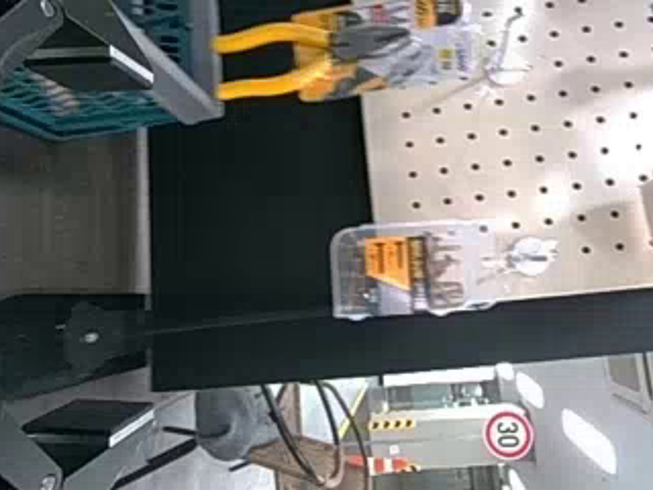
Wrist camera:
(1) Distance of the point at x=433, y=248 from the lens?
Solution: I'd say 0.309 m.
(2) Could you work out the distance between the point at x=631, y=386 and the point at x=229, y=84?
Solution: Somewhere around 3.880 m.
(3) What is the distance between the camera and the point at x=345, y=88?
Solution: It's 0.347 m away.
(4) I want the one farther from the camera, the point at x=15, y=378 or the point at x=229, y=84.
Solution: The point at x=229, y=84, by depth.
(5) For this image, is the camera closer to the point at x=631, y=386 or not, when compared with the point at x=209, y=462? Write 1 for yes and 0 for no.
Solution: 0
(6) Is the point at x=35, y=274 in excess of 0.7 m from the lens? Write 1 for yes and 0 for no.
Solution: 0
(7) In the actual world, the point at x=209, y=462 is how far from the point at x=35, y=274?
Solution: The distance is about 1.917 m.
